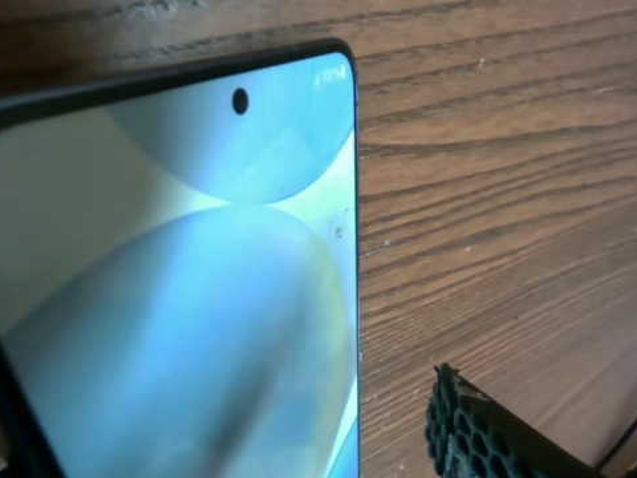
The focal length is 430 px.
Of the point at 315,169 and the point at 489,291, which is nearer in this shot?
the point at 315,169

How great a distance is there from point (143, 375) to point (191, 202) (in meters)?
0.032

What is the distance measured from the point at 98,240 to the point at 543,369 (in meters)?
0.215

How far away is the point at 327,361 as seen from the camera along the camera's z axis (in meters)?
0.110

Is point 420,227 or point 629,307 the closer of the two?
point 420,227

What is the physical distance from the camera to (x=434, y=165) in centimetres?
11.9

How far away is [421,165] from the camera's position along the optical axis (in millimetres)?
116

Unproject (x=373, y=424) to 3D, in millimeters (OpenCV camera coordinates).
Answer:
(19, 64, 148)

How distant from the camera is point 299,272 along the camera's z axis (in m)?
0.094

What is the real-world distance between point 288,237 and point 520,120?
0.088 m

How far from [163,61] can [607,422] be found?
1.220 feet

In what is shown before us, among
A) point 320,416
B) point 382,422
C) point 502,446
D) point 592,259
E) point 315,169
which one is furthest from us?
point 592,259

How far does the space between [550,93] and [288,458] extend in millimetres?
131

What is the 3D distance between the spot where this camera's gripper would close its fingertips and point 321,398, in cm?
2.0

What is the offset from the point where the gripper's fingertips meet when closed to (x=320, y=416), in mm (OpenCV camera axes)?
(4, 13, 20)

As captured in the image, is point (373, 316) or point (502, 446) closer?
point (502, 446)

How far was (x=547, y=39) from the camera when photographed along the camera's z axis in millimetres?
125

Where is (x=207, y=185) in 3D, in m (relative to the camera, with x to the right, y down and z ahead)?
(-0.019, -0.009, 0.074)

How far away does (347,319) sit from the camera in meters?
0.111

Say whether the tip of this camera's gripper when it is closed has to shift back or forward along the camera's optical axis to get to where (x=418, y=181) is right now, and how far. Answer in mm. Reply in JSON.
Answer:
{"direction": "forward", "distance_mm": 22}

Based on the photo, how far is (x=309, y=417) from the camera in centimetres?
11.2

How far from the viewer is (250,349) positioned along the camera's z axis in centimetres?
9.1

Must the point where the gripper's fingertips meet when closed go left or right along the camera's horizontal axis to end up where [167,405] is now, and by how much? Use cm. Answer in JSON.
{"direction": "left", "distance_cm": 2.5}

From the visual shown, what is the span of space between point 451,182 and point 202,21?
80 mm

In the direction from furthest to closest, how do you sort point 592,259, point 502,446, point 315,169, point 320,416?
point 592,259, point 320,416, point 315,169, point 502,446

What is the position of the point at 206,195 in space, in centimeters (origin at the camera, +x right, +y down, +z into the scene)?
(-1.9, -0.7, 7.4)

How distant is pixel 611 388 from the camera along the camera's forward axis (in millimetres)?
286
